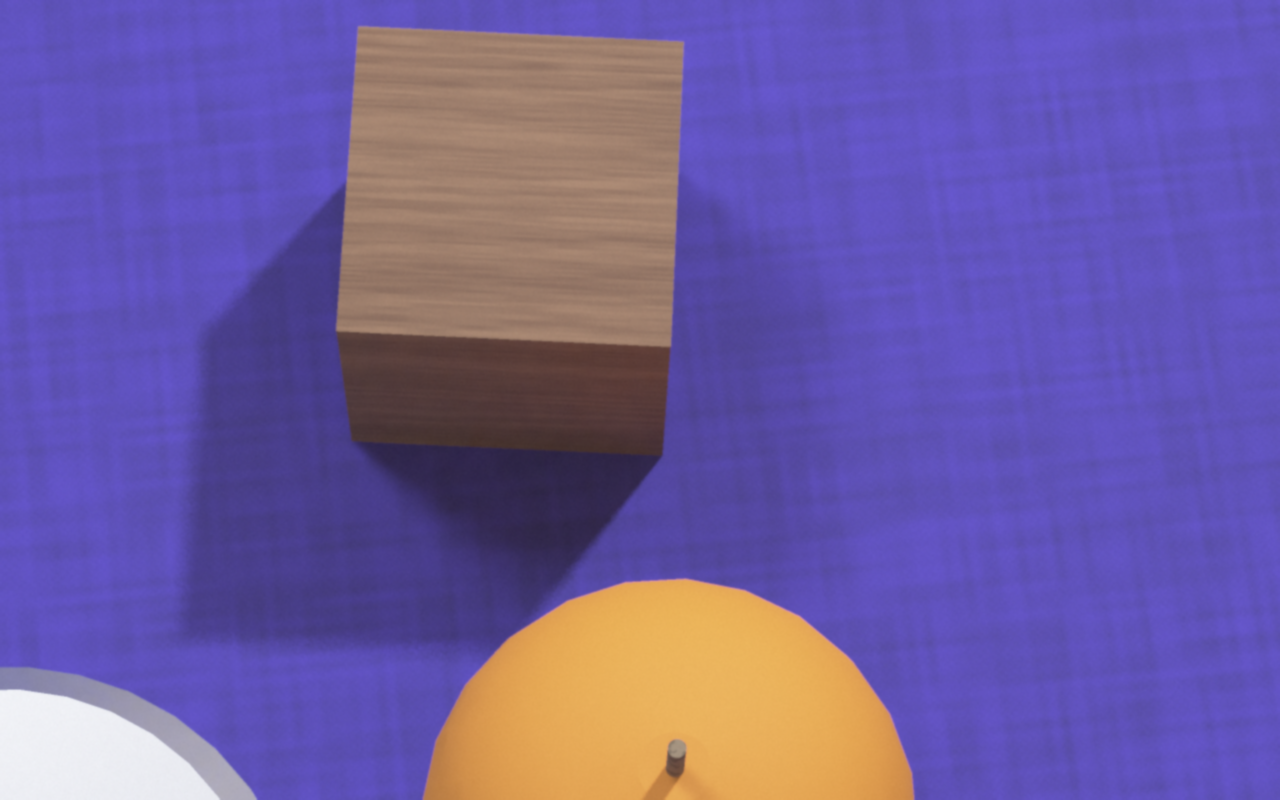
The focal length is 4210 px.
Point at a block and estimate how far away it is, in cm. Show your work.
Location: (510, 240)
Edge pixels: (343, 233), (674, 248)
Size in the image = sqrt((674 - 343)^2 + (248 - 233)^2) = 331 px
Actual size: about 4.7 cm
Depth = focal length * actual size / size in the image = 4210 * 4.7 / 331 = 59.8 cm
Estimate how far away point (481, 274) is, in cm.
59.4
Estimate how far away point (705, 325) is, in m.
0.64
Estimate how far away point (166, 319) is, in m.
0.64
